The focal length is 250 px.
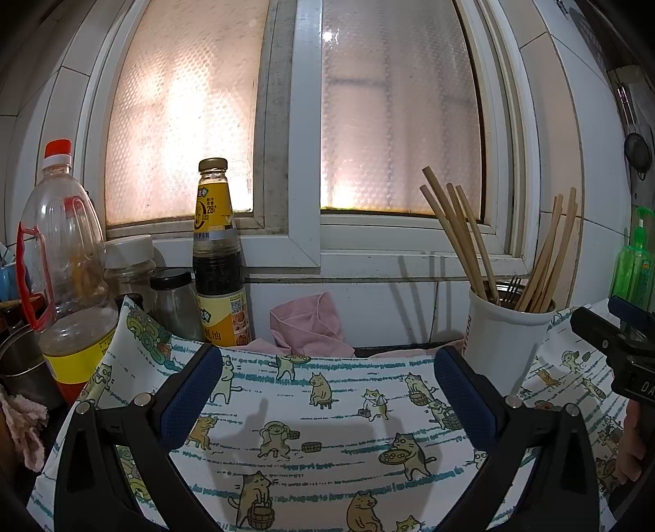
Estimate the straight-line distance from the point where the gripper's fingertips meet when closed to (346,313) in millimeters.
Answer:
195

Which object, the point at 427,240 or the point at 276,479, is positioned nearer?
the point at 276,479

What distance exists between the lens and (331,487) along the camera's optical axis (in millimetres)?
135

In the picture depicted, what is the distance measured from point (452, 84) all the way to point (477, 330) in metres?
0.438

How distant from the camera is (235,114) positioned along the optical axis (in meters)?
0.290

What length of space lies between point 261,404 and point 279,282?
0.154 meters

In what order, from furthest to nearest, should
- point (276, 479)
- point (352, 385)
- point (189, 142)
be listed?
point (189, 142), point (352, 385), point (276, 479)

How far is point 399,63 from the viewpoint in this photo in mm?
317

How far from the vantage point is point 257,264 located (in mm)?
312

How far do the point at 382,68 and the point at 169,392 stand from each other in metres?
0.496

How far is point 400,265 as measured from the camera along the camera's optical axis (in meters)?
0.326

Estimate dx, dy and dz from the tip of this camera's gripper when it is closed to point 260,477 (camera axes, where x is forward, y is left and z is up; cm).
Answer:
(0.8, 4.9, -11.9)

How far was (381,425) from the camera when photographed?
0.196m

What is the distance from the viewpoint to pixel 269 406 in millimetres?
217

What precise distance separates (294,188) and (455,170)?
289mm

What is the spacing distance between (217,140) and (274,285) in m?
0.226

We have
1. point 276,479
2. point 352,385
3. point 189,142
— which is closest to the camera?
point 276,479

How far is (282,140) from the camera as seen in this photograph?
0.915 ft

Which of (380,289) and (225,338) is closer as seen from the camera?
(225,338)

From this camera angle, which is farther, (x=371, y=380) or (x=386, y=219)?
(x=386, y=219)

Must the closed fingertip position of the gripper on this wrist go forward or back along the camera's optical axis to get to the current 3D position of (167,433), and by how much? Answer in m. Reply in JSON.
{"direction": "back", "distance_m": 0.077}

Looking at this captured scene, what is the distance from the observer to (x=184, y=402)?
68 millimetres

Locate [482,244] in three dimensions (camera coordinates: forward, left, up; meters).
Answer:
(0.229, -0.165, 0.032)

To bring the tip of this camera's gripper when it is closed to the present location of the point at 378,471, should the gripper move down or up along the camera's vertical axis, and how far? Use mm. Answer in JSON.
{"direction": "down", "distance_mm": 117}

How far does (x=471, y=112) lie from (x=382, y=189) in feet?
0.810

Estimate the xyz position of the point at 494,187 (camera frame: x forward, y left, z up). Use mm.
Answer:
(356, -301, 155)

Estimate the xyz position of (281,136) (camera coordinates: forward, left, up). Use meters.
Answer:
(0.278, 0.056, 0.171)
